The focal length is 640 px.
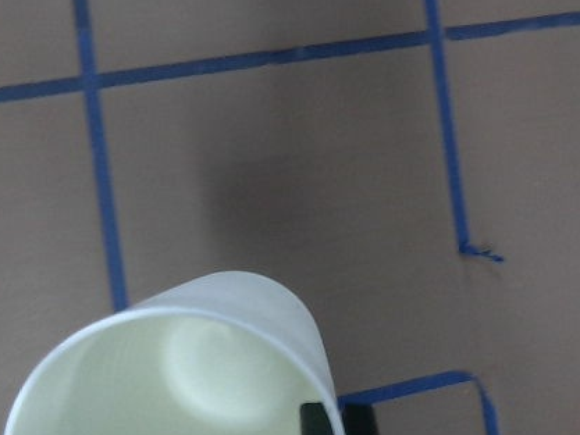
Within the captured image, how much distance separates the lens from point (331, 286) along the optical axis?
442 millimetres

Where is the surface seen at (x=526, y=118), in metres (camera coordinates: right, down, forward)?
(0.171, -0.072, 0.465)

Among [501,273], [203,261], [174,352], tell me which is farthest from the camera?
[501,273]

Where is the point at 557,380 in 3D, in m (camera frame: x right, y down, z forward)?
(0.192, 0.117, 0.464)

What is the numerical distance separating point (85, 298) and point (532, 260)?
1.018 feet

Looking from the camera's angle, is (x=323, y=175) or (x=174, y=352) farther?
(x=323, y=175)

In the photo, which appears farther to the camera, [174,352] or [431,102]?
[431,102]

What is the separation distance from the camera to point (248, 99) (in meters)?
0.437

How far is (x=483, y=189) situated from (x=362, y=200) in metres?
0.089

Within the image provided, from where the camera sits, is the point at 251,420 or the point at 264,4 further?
the point at 264,4

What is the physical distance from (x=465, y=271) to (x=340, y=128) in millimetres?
135

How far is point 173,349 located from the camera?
21.7 centimetres

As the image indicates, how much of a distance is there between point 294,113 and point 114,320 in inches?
11.87

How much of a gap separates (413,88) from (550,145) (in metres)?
0.110

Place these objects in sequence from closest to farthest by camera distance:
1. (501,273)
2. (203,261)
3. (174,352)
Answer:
1. (174,352)
2. (203,261)
3. (501,273)

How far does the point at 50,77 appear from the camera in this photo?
16.49 inches

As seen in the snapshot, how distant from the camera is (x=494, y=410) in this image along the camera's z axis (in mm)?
457

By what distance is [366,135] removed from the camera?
448 mm

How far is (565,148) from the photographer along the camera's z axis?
46.9 cm

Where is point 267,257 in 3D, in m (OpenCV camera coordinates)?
(-0.015, 0.027, 0.437)

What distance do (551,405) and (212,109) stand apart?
1.047 feet

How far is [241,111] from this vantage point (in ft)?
1.430

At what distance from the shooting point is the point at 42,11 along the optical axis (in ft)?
1.374
